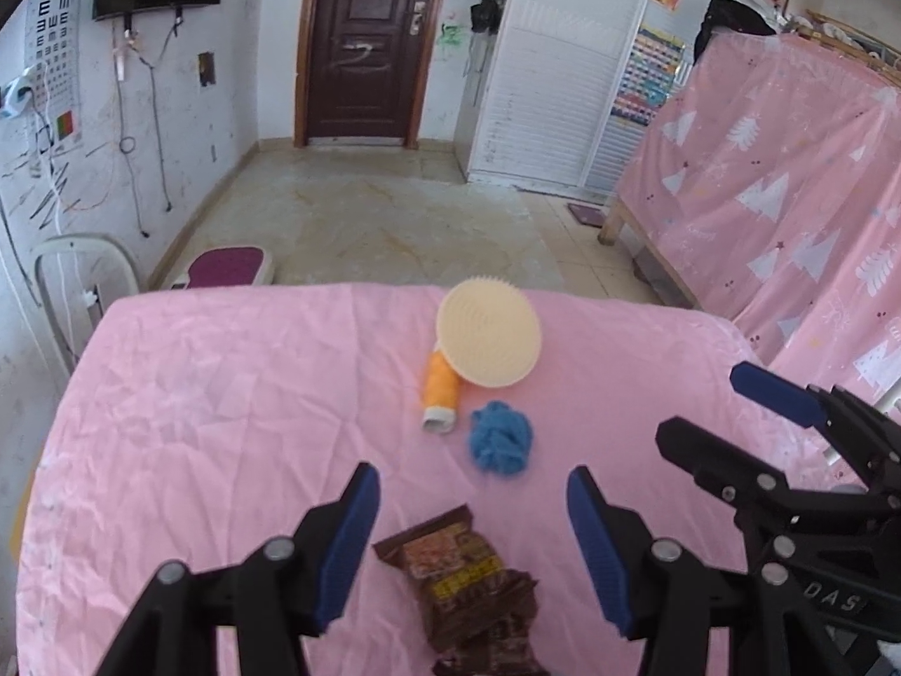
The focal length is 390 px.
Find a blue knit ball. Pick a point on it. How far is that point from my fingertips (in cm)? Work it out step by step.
Where the fingertips would meet: at (471, 484), depth ≈ 13.1 cm
Blue knit ball: at (499, 434), depth ≈ 18.3 cm
Forward = object depth - fingertip depth = 18.3 - 13.1 = 5.2 cm
Right of the fingertips ≈ 1.3 cm
Down from the fingertips ≈ -1.0 cm
Distance = √(forward² + right² + down²) = √(5.2² + 1.3² + (-1.0)²) = 5.5 cm
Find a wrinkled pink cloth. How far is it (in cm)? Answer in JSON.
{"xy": [213, 414], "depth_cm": 18.0}
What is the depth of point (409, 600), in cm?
14.8
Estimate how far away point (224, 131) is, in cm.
153.7
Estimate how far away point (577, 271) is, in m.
1.773
